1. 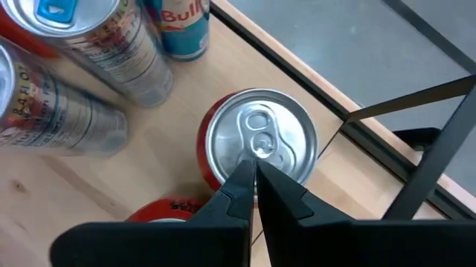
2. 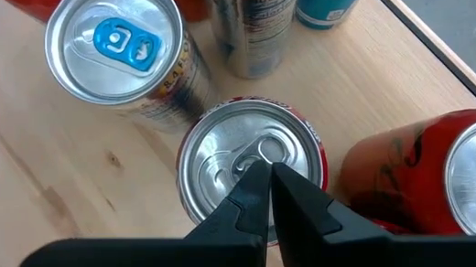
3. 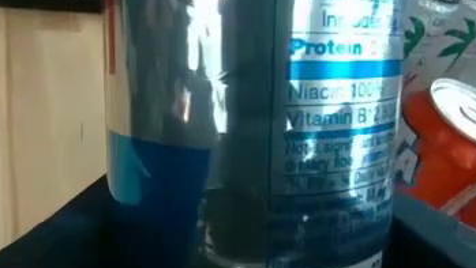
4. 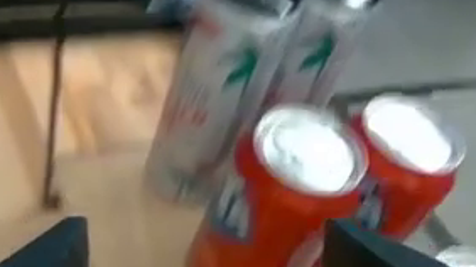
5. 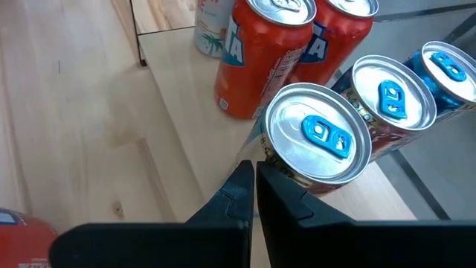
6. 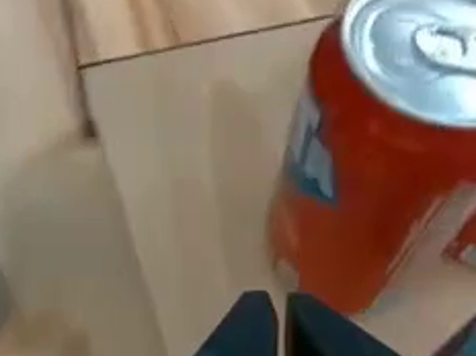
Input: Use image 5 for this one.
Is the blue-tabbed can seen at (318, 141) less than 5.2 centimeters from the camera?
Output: no
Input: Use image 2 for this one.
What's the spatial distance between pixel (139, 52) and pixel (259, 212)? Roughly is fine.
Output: Pixel (139, 52) and pixel (259, 212) are 8 centimeters apart.
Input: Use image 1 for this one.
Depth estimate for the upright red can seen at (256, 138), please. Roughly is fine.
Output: Relative to the camera, the upright red can seen at (256, 138) sits at a depth of 12 centimeters.
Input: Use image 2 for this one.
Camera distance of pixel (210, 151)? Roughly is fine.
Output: The camera is separated from pixel (210, 151) by 12 centimeters.
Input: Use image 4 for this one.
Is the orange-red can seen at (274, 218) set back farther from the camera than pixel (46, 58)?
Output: no
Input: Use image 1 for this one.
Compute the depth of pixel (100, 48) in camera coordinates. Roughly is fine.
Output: From where the picture was taken, pixel (100, 48) is about 12 centimeters away.
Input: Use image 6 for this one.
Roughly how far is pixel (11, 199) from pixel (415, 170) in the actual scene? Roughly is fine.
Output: The direct distance between pixel (11, 199) and pixel (415, 170) works out to 22 centimeters.
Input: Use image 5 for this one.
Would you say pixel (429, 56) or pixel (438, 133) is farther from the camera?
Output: As for pixel (429, 56) and pixel (438, 133), the farther away is pixel (438, 133).
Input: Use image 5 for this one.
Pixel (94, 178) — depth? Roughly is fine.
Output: The distance between the lens and pixel (94, 178) is 25 centimeters.
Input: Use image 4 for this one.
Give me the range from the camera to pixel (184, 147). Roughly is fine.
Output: The depth at pixel (184, 147) is 34 centimeters.
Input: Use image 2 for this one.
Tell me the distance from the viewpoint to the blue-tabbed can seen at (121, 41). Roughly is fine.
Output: The image puts the blue-tabbed can seen at (121, 41) at a depth of 11 centimeters.
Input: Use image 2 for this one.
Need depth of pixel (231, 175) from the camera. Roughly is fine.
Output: Along the camera's viewing axis, pixel (231, 175) is 11 centimeters out.
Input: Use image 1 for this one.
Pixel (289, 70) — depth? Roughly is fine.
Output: Along the camera's viewing axis, pixel (289, 70) is 28 centimeters out.
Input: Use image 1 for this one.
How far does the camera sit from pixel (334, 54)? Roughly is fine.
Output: Along the camera's viewing axis, pixel (334, 54) is 124 centimeters out.
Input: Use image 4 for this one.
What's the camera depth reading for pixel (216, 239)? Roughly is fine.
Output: The image puts pixel (216, 239) at a depth of 29 centimeters.
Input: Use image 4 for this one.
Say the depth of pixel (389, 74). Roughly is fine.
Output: The depth at pixel (389, 74) is 233 centimeters.
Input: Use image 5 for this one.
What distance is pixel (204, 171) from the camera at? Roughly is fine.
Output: Looking through the camera, pixel (204, 171) is about 23 centimeters away.
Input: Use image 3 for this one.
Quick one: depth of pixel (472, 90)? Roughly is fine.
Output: Pixel (472, 90) has a depth from the camera of 27 centimeters.
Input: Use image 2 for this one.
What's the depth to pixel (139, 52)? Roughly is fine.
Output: From the lens, pixel (139, 52) is about 11 centimeters away.
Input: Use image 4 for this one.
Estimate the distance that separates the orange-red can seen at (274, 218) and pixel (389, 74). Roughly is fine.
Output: From the orange-red can seen at (274, 218) to pixel (389, 74) it is 217 centimeters.
